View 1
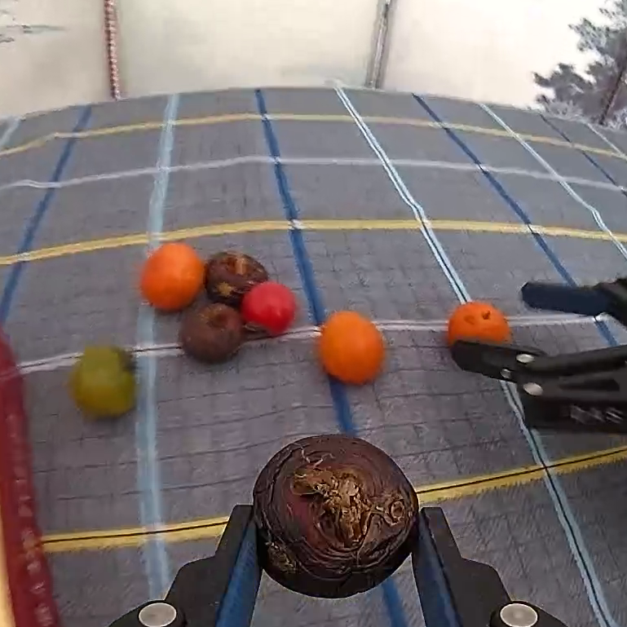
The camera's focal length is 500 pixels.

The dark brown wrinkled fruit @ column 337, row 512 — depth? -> About 0.107 m
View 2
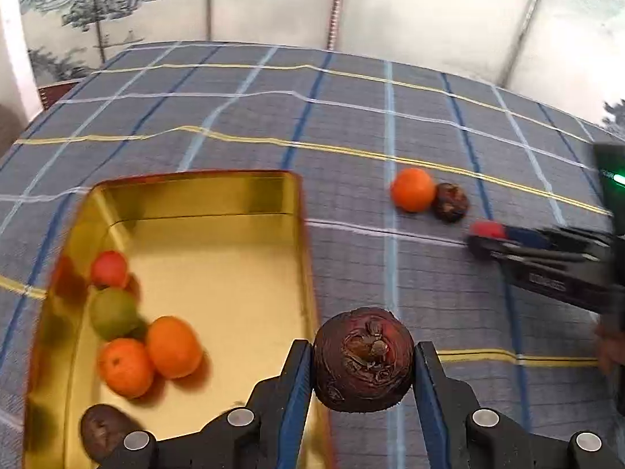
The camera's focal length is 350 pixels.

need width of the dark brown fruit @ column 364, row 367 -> About 0.031 m
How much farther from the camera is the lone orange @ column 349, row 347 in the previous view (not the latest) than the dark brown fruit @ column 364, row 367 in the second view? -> 0.153 m
